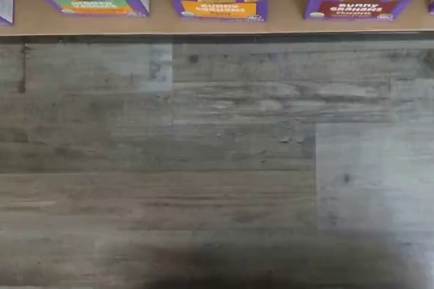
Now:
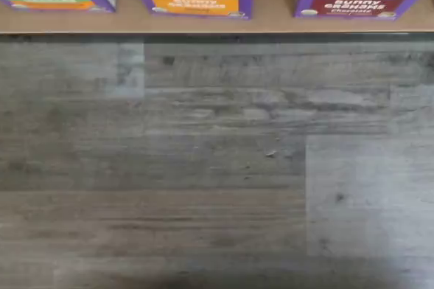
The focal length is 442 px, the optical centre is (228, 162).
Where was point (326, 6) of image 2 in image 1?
[331, 9]
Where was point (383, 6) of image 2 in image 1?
[381, 8]
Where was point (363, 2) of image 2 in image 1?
[363, 5]
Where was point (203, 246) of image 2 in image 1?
[225, 222]
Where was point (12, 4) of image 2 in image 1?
[62, 10]
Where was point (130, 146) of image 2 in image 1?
[161, 133]
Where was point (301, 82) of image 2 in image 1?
[311, 76]
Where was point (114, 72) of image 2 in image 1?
[146, 69]
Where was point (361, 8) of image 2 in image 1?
[362, 10]
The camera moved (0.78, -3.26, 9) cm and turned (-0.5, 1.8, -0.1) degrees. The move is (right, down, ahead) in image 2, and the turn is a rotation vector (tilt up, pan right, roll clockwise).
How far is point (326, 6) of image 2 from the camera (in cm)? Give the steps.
Match in image 1: (331, 9)
Lens distortion: small
With the camera's turn undone = (331, 9) rotated by (0.5, -1.8, 0.1) degrees = (317, 6)
Disparity in x = 317 - 326 = -9 px, too small to triangulate
Estimated depth ~ 55.3 cm
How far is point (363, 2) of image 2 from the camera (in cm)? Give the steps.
Match in image 1: (363, 5)
Lens distortion: small
With the camera's turn undone = (363, 5) rotated by (0.5, -1.8, 0.1) degrees = (349, 2)
Disparity in x = 349 - 363 = -14 px
Pixels from centre = 349 - 228 = 121 px
Depth = (focal length * move right - pixels from centre * move ahead) / disparity = (442 * 0.78 - 121 * 9) / (-14) = (344.76 - 1089) / (-14) = -744.24 / (-14) = 53.2 cm
